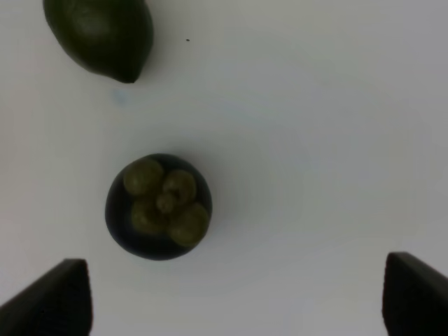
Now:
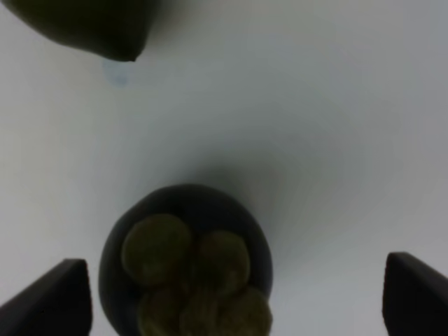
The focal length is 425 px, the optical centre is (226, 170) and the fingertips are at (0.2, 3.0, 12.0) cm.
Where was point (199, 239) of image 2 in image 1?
[167, 173]
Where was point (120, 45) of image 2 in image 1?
[125, 73]
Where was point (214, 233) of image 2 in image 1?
[176, 170]
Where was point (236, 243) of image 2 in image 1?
[188, 175]
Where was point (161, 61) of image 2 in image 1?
[149, 88]
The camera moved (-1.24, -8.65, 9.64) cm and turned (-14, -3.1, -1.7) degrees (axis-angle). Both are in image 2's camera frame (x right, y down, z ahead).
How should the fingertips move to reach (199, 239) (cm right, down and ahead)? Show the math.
Same point in image 1: (167, 173)
Lens distortion: small
With the camera's turn undone = (167, 173) rotated by (14, 3.1, 1.7) degrees = (191, 66)
Disparity in y = 66 - 239 = -173 px
Pixels from centre = 66 - 170 = -104 px
Depth = (focal length * move down - pixels from centre * move ahead) / disparity = (425 * (-8.65) - (-104) * 9.64) / (-173) = (-3676.25 - (-1002.56)) / (-173) = -2673.69 / (-173) = 15.5 cm
Right of the camera = (x - centre x) * depth / focal length = (199 - 226) * 15.5 / 425 = -1.0 cm
Down from the camera = (y - centre y) * depth / focal length = (239 - 170) * 15.5 / 425 = 2.5 cm
Offset = (right, down, depth) - fingertips = (-1.0, 2.5, 15.5) - (0.2, 3.0, 12.0) = (-1.2, -0.5, 3.5) cm
Is that point where the fingertips would close? no
